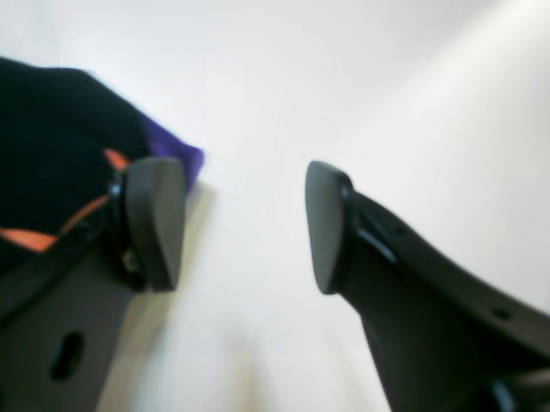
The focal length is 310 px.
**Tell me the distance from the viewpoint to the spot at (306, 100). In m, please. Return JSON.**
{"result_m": 0.233}

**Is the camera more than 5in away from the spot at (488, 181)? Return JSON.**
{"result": true}

